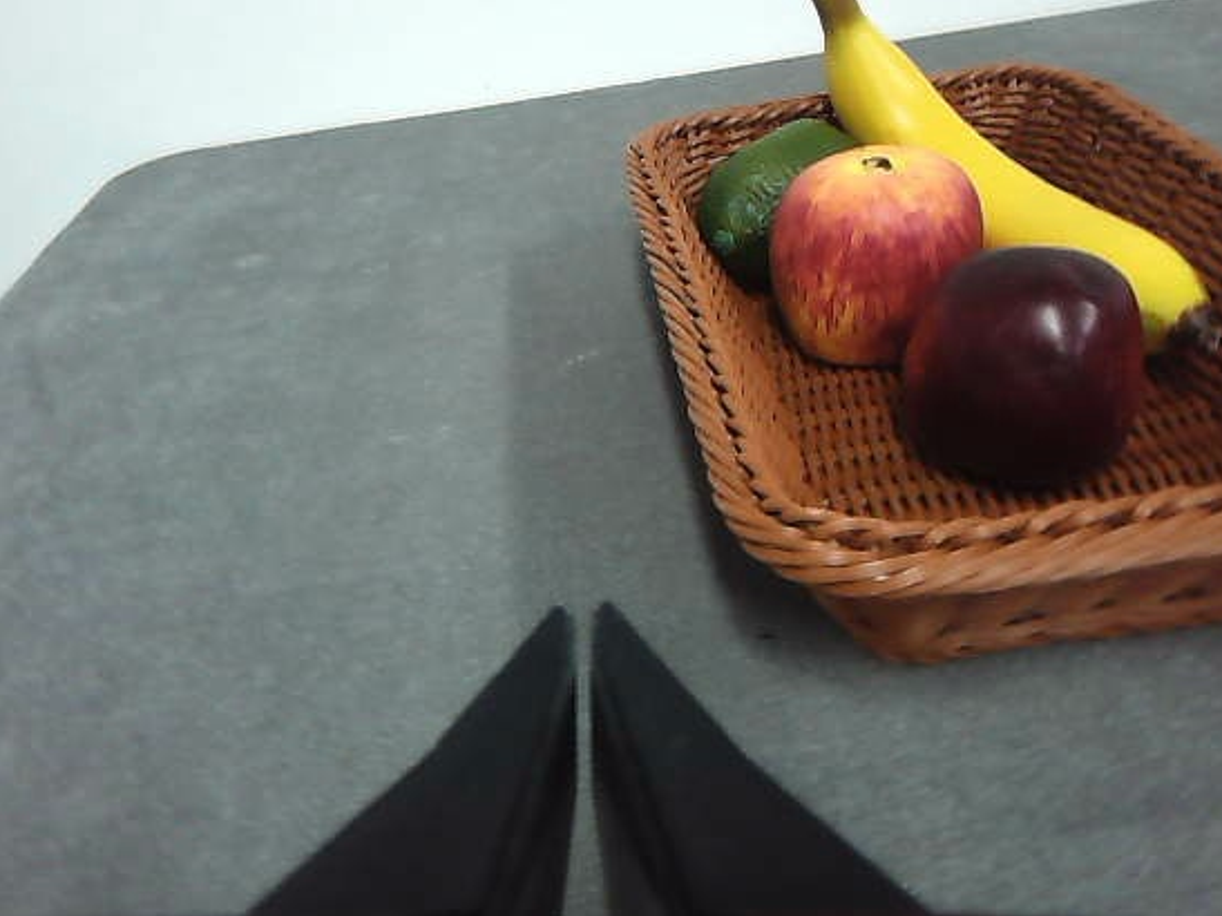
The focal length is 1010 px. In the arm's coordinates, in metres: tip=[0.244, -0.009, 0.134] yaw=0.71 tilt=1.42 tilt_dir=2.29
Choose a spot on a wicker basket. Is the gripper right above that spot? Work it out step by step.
Wicker basket: at (925, 570)
Going straight down, the gripper lands: below the image
Error right in the image ≈ 0.062 m
Error up in the image ≈ 0.068 m
Image right, in the arm's axes = (cos(yaw), sin(yaw)) = (cos(0.71), sin(0.71)) = (0.758, 0.652)
Image up, in the arm's axes = (-sin(yaw), cos(yaw)) = (-0.652, 0.758)
Move = error right * image right + error up * image up = 0.062 * (0.758, 0.652) + 0.068 * (-0.652, 0.758) = (0.003, 0.092) m
New position = tip + move = (0.244, -0.009) + (0.003, 0.092) = (0.247, 0.083) m
Distance to move = sqrt(0.003^2 + 0.092^2) = 0.092 m
Lined up (within 0.02 m)? 0.092 >= 0.02, so no
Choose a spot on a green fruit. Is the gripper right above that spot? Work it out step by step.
Green fruit: at (758, 191)
Going straight down, the gripper lands: below the image
Error right in the image ≈ 0.062 m
Error up in the image ≈ 0.278 m
Image right, in the arm's axes = (cos(yaw), sin(yaw)) = (cos(0.71), sin(0.71)) = (0.758, 0.652)
Image up, in the arm's axes = (-sin(yaw), cos(yaw)) = (-0.652, 0.758)
Move = error right * image right + error up * image up = 0.062 * (0.758, 0.652) + 0.278 * (-0.652, 0.758) = (-0.134, 0.251) m
New position = tip + move = (0.244, -0.009) + (-0.134, 0.251) = (0.110, 0.242) m
Distance to move = sqrt((-0.134)^2 + 0.251^2) = 0.285 m
Lined up (within 0.02 m)? 0.285 >= 0.02, so no
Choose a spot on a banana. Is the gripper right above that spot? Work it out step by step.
Banana: at (993, 168)
Going straight down, the gripper lands: below the image
Error right in the image ≈ 0.144 m
Error up in the image ≈ 0.268 m
Image right, in the arm's axes = (cos(yaw), sin(yaw)) = (cos(0.71), sin(0.71)) = (0.758, 0.652)
Image up, in the arm's axes = (-sin(yaw), cos(yaw)) = (-0.652, 0.758)
Move = error right * image right + error up * image up = 0.144 * (0.758, 0.652) + 0.268 * (-0.652, 0.758) = (-0.066, 0.297) m
New position = tip + move = (0.244, -0.009) + (-0.066, 0.297) = (0.178, 0.288) m
Distance to move = sqrt((-0.066)^2 + 0.297^2) = 0.304 m
Lined up (within 0.02 m)? 0.304 >= 0.02, so no
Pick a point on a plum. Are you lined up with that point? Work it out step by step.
Plum: at (1019, 360)
Going straight down, the gripper lands: below the image
Error right in the image ≈ 0.110 m
Error up in the image ≈ 0.147 m
Image right, in the arm's axes = (cos(yaw), sin(yaw)) = (cos(0.71), sin(0.71)) = (0.758, 0.652)
Image up, in the arm's axes = (-sin(yaw), cos(yaw)) = (-0.652, 0.758)
Move = error right * image right + error up * image up = 0.110 * (0.758, 0.652) + 0.147 * (-0.652, 0.758) = (-0.012, 0.183) m
New position = tip + move = (0.244, -0.009) + (-0.012, 0.183) = (0.232, 0.174) m
Distance to move = sqrt((-0.012)^2 + 0.183^2) = 0.183 m
Lined up (within 0.02 m)? 0.183 >= 0.02, so no
